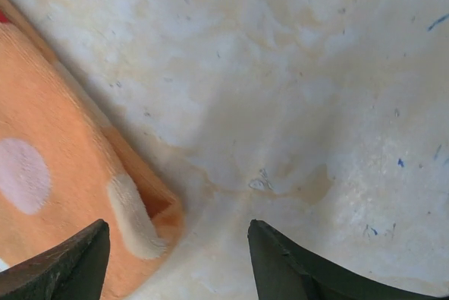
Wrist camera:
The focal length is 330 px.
Question: Along the tool's pointing axis, how far past the tip is the orange towel near (x=39, y=171) (mm)? Reply in plain English.
Answer: Projected onto the approach axis, the distance from the fingertips to the orange towel near (x=39, y=171) comes to 46 millimetres.

Question: What left-right shift would put the TCP in line with the orange towel near (x=39, y=171) (mm)? Reply in plain English.
Answer: I need to move sideways to line up with the orange towel near (x=39, y=171), and the move is 83 millimetres to the left.

